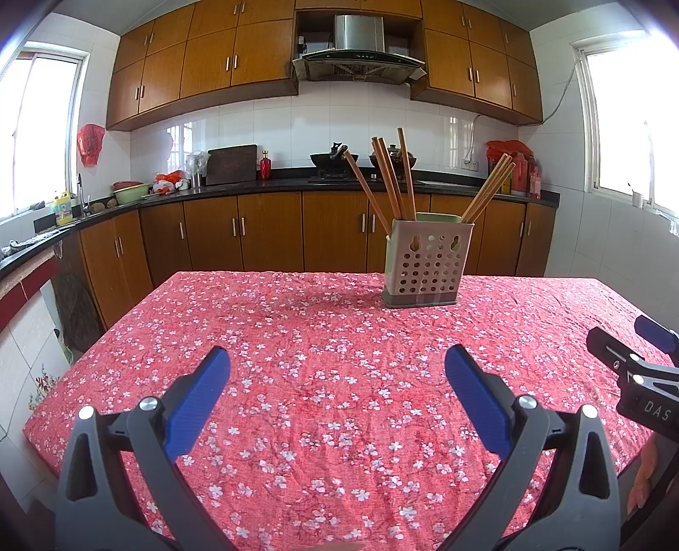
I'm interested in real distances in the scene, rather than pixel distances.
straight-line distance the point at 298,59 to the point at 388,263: 1.6 meters
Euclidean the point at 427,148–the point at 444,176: 0.3 meters
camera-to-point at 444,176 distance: 1.9 meters
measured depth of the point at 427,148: 1.8 meters
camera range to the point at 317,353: 0.3 meters
